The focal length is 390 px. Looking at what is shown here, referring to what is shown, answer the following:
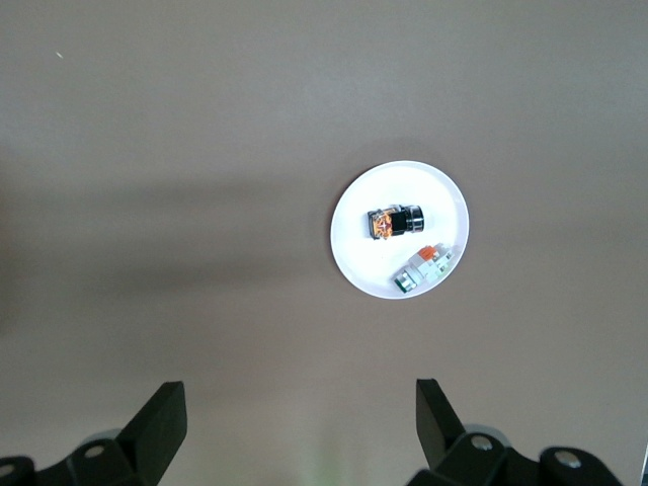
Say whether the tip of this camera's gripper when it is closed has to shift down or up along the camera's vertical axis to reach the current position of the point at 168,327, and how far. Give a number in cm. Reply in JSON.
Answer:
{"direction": "down", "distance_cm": 5.2}

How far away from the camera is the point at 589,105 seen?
51.1cm

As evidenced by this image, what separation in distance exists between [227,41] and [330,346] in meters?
0.415

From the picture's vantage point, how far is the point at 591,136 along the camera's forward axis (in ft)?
1.714

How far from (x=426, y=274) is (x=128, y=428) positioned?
0.436 m

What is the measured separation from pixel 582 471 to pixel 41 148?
21.92 inches

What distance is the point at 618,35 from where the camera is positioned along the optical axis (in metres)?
0.491

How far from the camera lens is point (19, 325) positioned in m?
0.503

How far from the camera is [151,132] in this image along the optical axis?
0.460 metres

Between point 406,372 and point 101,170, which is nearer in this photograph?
point 101,170

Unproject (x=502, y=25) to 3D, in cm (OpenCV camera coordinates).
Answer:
(21.5, -26.7, 47.2)

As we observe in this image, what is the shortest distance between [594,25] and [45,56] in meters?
0.650

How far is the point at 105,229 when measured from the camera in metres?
0.483

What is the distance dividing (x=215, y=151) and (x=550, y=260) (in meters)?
0.489

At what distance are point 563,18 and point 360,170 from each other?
31.0cm

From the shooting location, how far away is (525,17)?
473 millimetres

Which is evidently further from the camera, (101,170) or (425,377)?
(425,377)

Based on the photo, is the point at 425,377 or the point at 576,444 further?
the point at 576,444

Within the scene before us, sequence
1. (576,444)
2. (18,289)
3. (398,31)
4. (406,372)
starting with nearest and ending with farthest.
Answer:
(398,31), (18,289), (406,372), (576,444)

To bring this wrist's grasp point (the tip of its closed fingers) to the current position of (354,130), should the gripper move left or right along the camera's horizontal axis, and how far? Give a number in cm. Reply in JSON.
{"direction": "right", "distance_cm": 4.6}

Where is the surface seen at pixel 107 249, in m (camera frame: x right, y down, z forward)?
(-0.275, 0.006, 0.490)

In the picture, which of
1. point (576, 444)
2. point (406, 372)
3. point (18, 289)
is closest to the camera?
point (18, 289)

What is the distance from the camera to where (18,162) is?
17.80 inches

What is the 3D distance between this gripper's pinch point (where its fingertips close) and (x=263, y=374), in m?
0.426

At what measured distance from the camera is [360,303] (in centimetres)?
55.0

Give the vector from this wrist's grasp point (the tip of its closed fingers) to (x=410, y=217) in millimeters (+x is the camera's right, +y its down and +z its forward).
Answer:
(118, -95, 334)

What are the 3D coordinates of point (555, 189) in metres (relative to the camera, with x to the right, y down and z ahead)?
(0.317, -0.076, 0.538)
